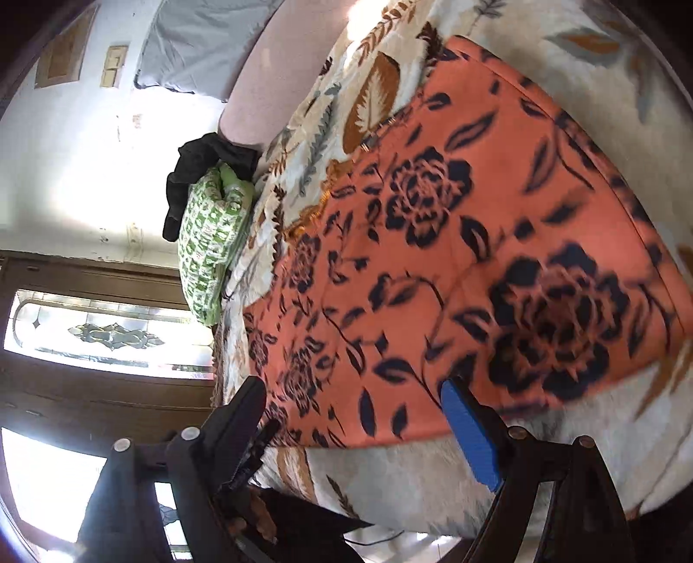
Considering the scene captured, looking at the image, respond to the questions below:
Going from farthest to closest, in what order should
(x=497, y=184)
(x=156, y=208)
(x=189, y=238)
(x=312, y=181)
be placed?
(x=156, y=208) > (x=189, y=238) > (x=312, y=181) > (x=497, y=184)

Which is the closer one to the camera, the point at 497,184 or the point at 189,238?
the point at 497,184

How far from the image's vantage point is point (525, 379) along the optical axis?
3.87 inches

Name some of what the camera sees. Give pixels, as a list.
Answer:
- glass-paned door (108,333)

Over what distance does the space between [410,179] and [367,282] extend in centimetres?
7.9

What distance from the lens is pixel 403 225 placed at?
169 millimetres

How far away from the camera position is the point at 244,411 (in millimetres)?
86

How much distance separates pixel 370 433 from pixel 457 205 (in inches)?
6.11

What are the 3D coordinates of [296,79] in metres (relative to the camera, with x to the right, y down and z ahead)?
(-0.119, -0.484, 0.409)

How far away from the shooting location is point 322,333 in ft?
0.741

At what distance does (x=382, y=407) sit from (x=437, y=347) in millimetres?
56

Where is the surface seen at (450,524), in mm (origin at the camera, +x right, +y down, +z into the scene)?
(68, 152, 128)

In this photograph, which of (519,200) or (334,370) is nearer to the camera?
(519,200)

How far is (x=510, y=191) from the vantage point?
4.17 inches

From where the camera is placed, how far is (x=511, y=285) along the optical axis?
106 millimetres

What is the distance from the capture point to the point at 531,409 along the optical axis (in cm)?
9.4

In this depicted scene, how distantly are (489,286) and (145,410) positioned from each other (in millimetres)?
1321

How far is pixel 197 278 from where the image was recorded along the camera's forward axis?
2.274ft
